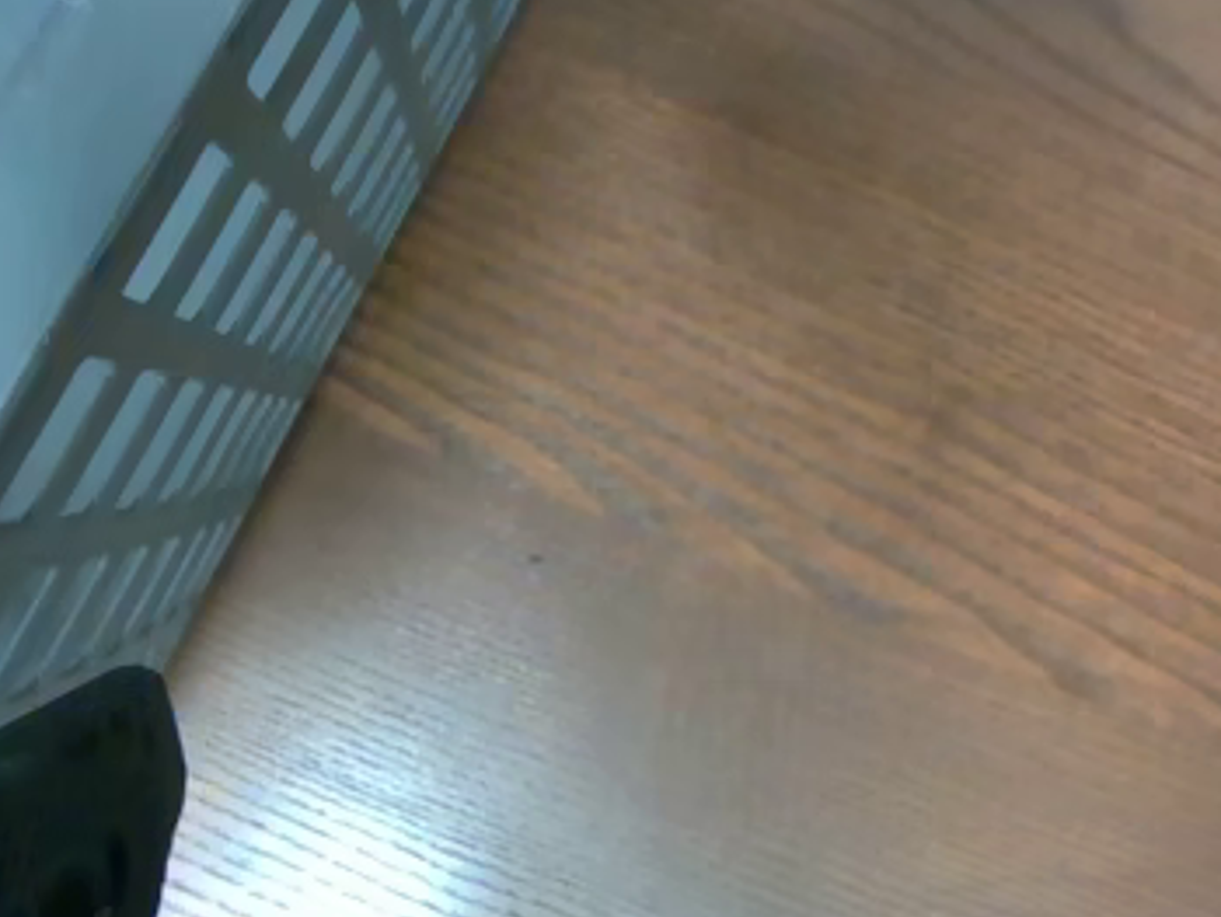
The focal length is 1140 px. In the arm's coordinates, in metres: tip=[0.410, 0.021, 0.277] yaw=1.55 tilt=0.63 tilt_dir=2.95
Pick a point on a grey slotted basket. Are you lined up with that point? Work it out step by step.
Grey slotted basket: pixel (54, 301)
Where the gripper would land if lowered vertically: (609, 579)
Gap right in the image ≈ -0.075 m
Gap up in the image ≈ 0.043 m
Image right, in the arm's axes = (cos(yaw), sin(yaw)) = (cos(1.55), sin(1.55)) = (0.021, 1.000)
Image up, in the arm's axes = (-sin(yaw), cos(yaw)) = (-1.000, 0.021)
Move = gap right · image right + gap up · image up = -0.075 · (0.021, 1.000) + 0.043 · (-1.000, 0.021) = (-0.045, -0.074) m
Target = tip + move = (0.410, 0.021) + (-0.045, -0.074) = (0.365, -0.053) m
Distance to move = √((-0.045)² + (-0.074)²) = 0.087 m
Lined up (within 0.02 m)? 0.087 ≥ 0.02, so no
